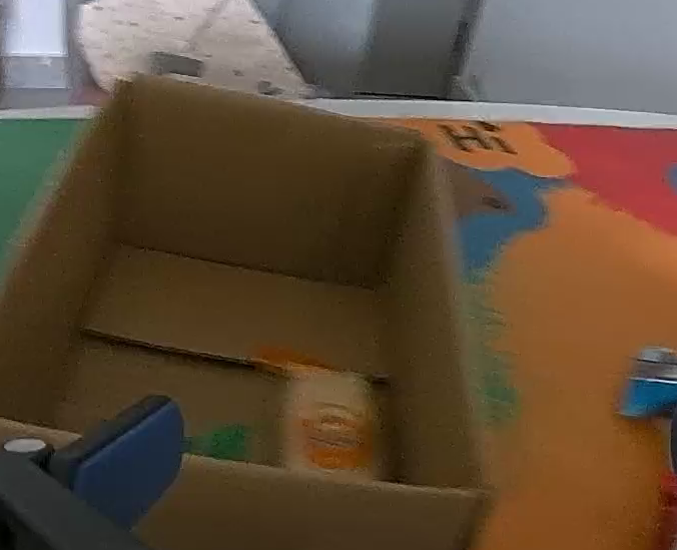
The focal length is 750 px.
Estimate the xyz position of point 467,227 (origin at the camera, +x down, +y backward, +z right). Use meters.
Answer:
(-0.031, -0.485, 0.084)

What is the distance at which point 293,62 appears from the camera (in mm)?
1112

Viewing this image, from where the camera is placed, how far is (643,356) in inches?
14.86

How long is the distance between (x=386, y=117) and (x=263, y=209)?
0.792ft

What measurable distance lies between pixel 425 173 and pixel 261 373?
119 mm

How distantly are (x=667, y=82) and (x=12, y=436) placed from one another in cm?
150.6

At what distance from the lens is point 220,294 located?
0.382 metres

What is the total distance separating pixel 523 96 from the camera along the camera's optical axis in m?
1.947

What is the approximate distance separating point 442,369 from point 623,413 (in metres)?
0.157

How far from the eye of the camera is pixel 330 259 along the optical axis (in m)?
0.394

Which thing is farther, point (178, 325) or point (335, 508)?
point (178, 325)

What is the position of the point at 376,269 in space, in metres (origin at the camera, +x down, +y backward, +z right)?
(-0.003, -0.397, 0.020)

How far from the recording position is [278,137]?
1.160 ft

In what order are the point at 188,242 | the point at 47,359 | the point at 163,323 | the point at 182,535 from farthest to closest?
the point at 188,242, the point at 163,323, the point at 47,359, the point at 182,535

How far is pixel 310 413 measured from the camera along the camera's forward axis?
0.291 meters

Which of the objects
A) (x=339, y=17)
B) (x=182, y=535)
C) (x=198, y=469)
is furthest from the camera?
(x=339, y=17)

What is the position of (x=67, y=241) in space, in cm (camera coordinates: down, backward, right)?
(-1.2, -28.9, -11.0)

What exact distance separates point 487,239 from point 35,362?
306 mm

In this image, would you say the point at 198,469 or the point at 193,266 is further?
the point at 193,266

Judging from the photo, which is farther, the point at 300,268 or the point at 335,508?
the point at 300,268

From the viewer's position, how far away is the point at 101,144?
1.048ft

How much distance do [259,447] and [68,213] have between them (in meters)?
0.124

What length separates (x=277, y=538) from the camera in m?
0.210
